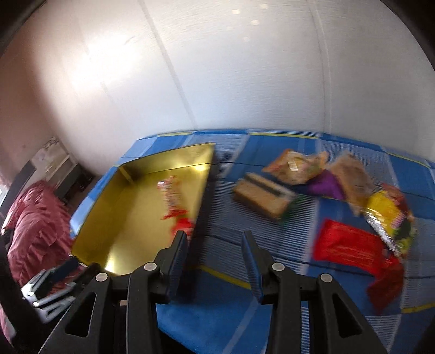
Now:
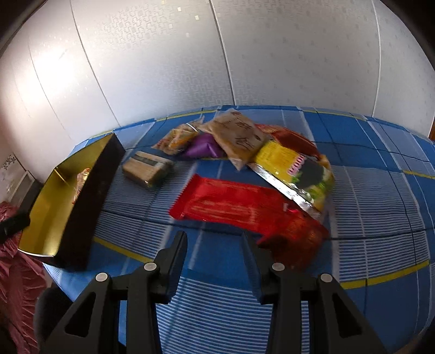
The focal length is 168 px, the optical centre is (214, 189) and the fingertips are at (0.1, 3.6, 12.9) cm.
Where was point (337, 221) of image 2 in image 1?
[408, 264]
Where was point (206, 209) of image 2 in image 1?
[341, 252]
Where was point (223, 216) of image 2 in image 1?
[352, 260]
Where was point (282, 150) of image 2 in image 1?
[389, 205]
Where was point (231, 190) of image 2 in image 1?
[355, 236]
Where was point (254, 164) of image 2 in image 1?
[365, 211]
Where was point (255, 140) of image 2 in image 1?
[367, 189]
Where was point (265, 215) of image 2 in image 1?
[376, 260]
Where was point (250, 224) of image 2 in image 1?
[368, 267]
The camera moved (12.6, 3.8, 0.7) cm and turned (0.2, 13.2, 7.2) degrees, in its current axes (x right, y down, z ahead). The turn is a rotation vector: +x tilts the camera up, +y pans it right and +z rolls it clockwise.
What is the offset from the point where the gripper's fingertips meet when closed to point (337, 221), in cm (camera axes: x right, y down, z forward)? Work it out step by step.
In image 1: (408, 264)
Lens distortion: too large to triangulate
Estimated depth ≈ 13.5 cm
Right of the camera ≈ 12.6 cm
Down from the camera ≈ 3.3 cm
Offset = (right, down, depth) - fingertips = (12.6, 3.3, 13.5) - (0.1, 3.6, 12.9) = (12.5, -0.3, 0.6) cm
If I closed now, would that point be between the fingertips? no
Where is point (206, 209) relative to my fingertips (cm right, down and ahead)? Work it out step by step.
In image 1: (341, 252)
Lens distortion: too large to triangulate
Estimated depth ≈ 16.6 cm
Right of the camera = (x - centre x) · depth / focal length = (206 - 214) · 16.6 / 168 = -0.8 cm
Down from the camera = (y - centre y) · depth / focal length = (209 - 189) · 16.6 / 168 = 2.0 cm
Offset = (right, down, depth) - fingertips = (-0.8, 2.0, 16.6) - (0.1, 3.6, 12.9) = (-0.9, -1.6, 3.7) cm
If I closed now, would that point be between the fingertips? no
